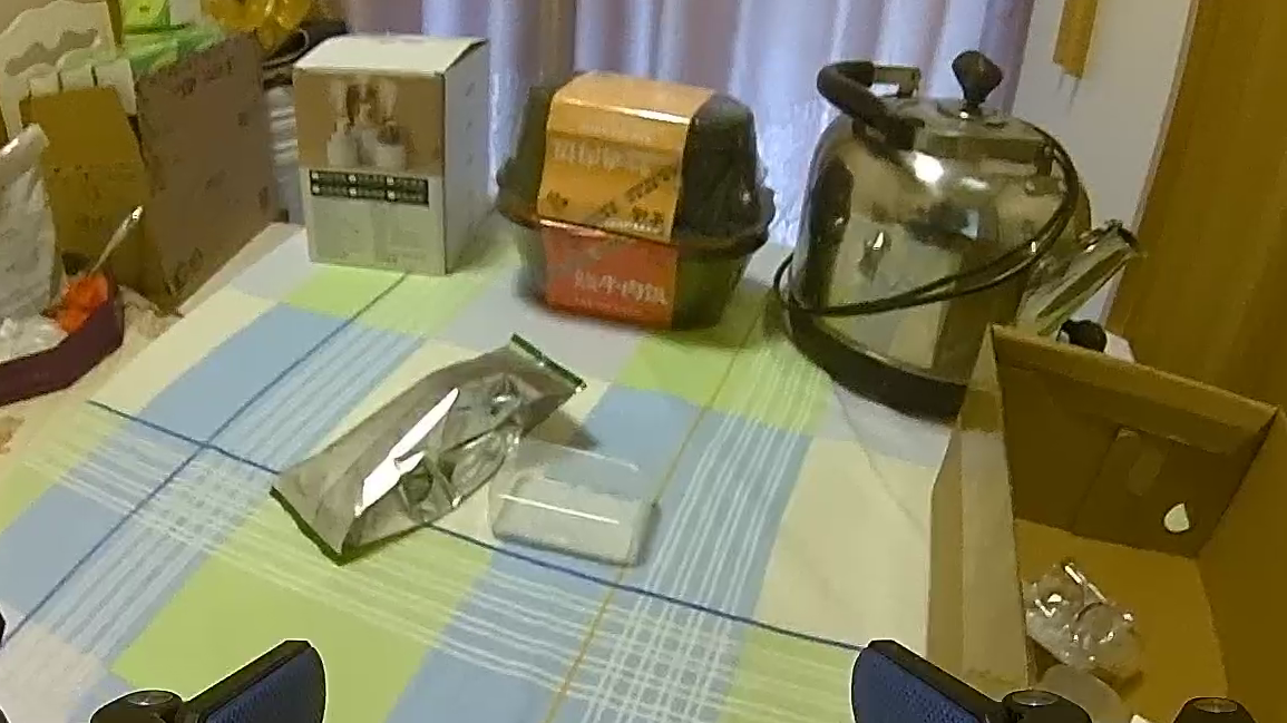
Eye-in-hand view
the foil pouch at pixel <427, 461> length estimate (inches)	7.3
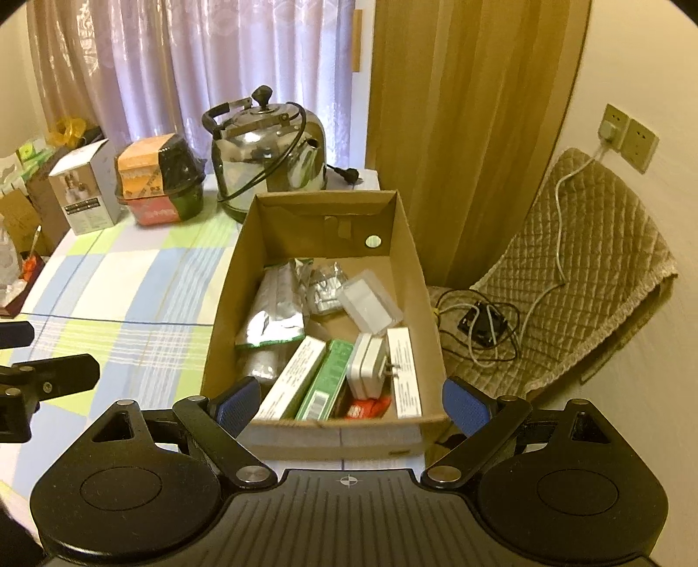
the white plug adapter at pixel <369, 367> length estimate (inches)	3.0
